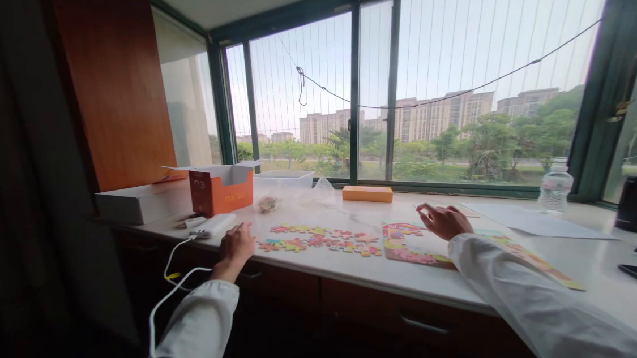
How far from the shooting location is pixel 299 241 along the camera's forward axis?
494 millimetres

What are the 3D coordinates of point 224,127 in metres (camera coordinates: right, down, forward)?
(-0.678, -0.496, 1.234)

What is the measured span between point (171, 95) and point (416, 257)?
2.121 metres

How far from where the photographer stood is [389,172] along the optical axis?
1073 millimetres

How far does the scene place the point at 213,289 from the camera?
1.064 ft

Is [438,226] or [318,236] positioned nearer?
[438,226]

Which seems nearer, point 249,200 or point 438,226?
point 438,226

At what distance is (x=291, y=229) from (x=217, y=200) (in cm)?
32.3

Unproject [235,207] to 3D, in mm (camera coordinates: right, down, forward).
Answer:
(-350, 156, 756)

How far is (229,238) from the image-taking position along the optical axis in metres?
0.441

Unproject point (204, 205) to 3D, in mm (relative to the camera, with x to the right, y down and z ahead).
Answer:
(-439, 135, 687)

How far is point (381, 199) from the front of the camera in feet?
2.840

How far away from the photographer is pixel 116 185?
29.69 inches

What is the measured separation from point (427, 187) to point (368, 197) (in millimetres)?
367

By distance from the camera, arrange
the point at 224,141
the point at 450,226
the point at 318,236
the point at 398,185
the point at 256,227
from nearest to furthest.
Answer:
the point at 450,226
the point at 318,236
the point at 256,227
the point at 398,185
the point at 224,141

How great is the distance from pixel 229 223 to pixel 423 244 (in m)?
0.574

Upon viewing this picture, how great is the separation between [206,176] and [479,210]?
3.429 feet

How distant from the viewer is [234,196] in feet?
2.396

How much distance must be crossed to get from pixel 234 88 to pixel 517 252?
4174 millimetres

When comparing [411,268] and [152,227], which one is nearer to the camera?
[411,268]

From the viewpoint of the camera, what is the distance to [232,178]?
853 millimetres

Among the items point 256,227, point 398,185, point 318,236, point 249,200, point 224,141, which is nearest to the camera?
point 318,236

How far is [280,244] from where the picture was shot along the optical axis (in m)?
0.484
